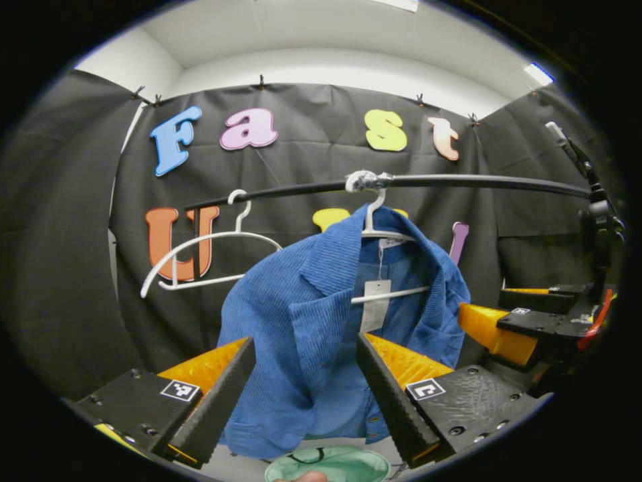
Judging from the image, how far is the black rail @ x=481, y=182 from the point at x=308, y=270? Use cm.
23.9 cm.
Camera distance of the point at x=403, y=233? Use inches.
10.7 in.
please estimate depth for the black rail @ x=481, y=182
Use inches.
7.6 in.
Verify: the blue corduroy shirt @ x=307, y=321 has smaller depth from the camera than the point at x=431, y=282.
Yes.
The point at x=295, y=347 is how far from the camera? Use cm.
22.2 cm.
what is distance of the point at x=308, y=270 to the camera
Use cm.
22.5 cm.
